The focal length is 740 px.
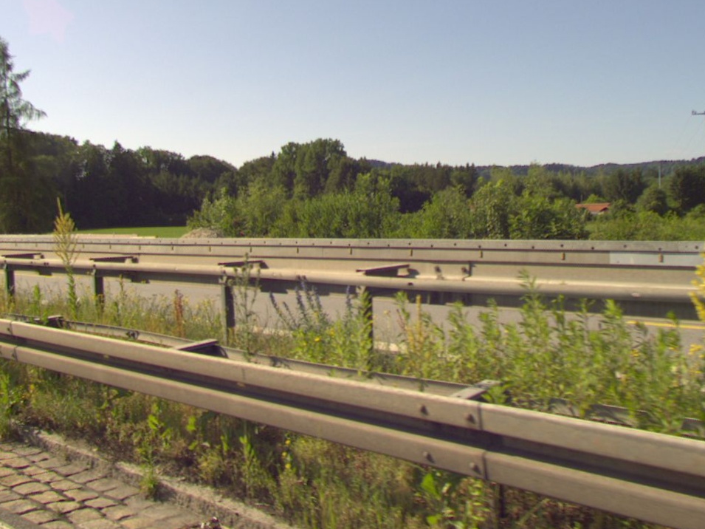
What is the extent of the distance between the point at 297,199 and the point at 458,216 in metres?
8.71

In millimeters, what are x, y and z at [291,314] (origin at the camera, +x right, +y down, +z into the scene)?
(-744, 581, 8924)

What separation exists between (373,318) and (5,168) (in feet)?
143

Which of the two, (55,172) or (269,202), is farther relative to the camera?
(55,172)

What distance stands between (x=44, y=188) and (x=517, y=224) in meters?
36.3

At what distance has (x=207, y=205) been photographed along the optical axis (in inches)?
1169

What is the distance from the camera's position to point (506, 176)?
20.3m

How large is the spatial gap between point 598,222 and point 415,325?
1105cm

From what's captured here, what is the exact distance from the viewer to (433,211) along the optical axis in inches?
856

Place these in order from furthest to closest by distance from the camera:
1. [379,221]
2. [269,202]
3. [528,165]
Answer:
1. [269,202]
2. [379,221]
3. [528,165]

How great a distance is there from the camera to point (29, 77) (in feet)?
150

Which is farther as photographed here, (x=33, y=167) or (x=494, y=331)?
(x=33, y=167)

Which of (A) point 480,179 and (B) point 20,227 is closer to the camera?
(A) point 480,179

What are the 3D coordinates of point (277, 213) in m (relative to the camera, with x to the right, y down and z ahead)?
(-3.00, -1.98, 28.90)

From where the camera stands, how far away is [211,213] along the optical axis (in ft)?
98.6

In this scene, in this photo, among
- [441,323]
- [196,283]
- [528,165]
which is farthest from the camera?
[528,165]

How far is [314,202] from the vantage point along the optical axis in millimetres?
24282

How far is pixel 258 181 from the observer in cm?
2980

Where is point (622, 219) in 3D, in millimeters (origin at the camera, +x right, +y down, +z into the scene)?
(6580, -1098, 18284)

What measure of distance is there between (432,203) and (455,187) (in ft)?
2.59

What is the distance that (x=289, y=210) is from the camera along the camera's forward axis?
84.2ft

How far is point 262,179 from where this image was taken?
97.7ft

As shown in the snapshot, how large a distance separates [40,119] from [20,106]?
1451mm
